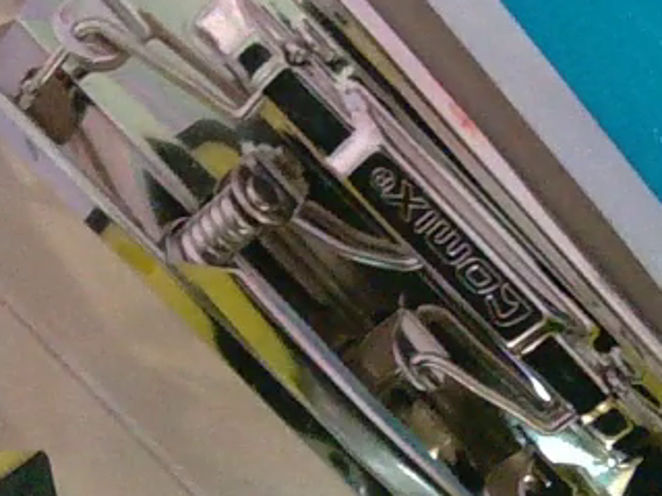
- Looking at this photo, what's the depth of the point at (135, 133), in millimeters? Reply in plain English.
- In this image, the depth of the point at (135, 133) is roughly 86 mm.
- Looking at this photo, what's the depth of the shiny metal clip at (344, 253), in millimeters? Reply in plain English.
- In this image, the depth of the shiny metal clip at (344, 253) is roughly 87 mm.
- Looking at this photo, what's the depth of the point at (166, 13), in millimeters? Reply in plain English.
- In this image, the depth of the point at (166, 13) is roughly 82 mm.
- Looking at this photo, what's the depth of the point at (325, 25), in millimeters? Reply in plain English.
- In this image, the depth of the point at (325, 25) is roughly 80 mm.
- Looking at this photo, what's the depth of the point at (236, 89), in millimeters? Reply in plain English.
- In this image, the depth of the point at (236, 89) is roughly 82 mm.
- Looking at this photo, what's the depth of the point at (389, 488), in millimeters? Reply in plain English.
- In this image, the depth of the point at (389, 488) is roughly 92 mm.
